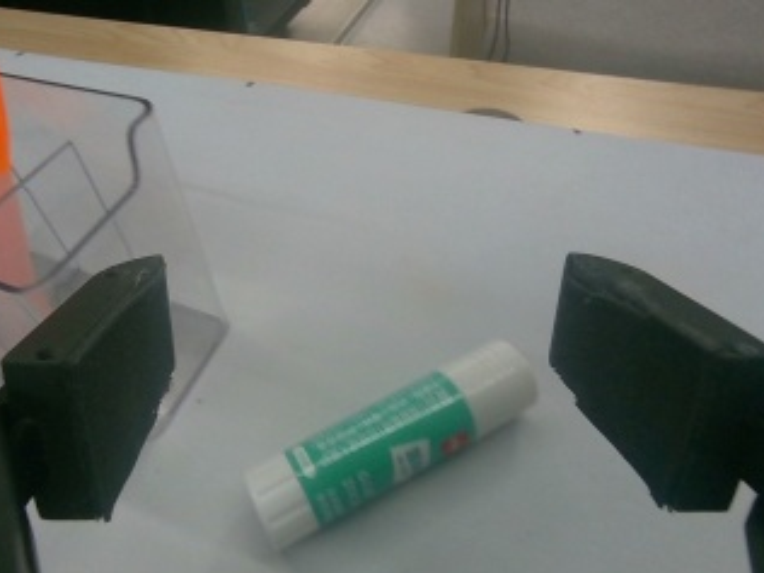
From the image, the width of the green glue stick at pixel (366, 453) is estimated at 2.5 centimeters.
The depth of the organiser at pixel (93, 194) is 17.3 centimeters.
The maximum extent of the green glue stick at pixel (366, 453) is roughly 9.8 centimeters.
